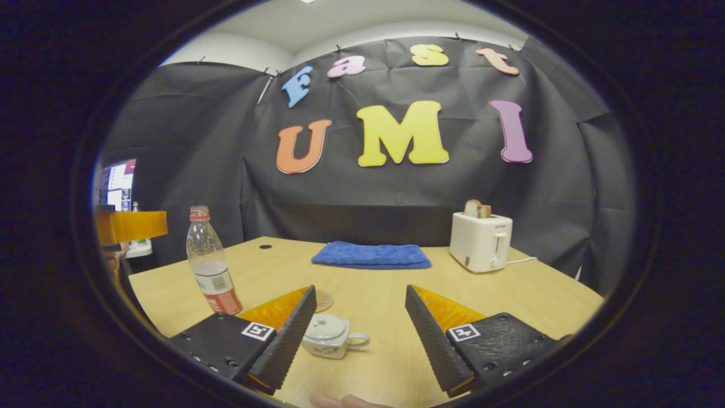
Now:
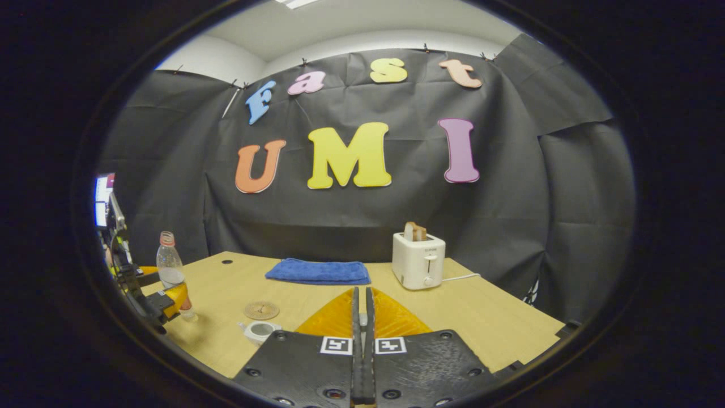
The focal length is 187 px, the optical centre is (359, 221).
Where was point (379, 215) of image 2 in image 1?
[437, 193]
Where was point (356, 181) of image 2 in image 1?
[412, 158]
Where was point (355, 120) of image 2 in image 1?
[405, 99]
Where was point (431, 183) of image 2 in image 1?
[488, 161]
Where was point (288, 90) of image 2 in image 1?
[327, 74]
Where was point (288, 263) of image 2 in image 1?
[336, 246]
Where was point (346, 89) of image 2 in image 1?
[390, 71]
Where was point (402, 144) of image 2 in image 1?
[456, 122]
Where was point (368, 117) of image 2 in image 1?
[418, 96]
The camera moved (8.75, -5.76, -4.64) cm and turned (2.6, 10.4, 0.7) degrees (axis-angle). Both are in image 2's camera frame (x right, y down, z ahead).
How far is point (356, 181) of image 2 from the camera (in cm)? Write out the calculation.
Same point in image 1: (412, 158)
Lens distortion: too large to triangulate
Depth ≈ 74.1 cm
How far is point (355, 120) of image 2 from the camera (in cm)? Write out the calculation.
Same point in image 1: (405, 99)
Lens distortion: too large to triangulate
Depth ≈ 71.2 cm
